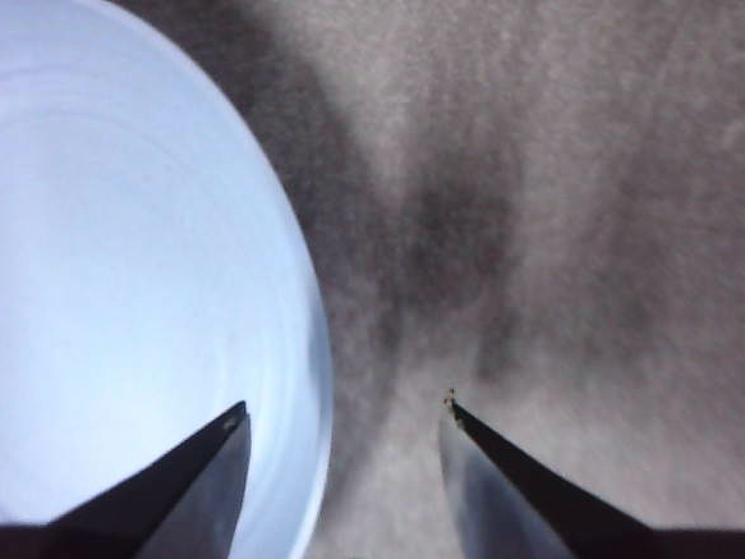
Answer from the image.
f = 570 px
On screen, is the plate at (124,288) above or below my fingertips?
The plate at (124,288) appears above the fingertips in the picture.

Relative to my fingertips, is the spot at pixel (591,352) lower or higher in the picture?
In the picture, the spot at pixel (591,352) appears higher than the fingertips.

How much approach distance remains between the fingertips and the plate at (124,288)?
5.8 cm in the pointing direction.

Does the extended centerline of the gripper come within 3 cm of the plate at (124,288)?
No.

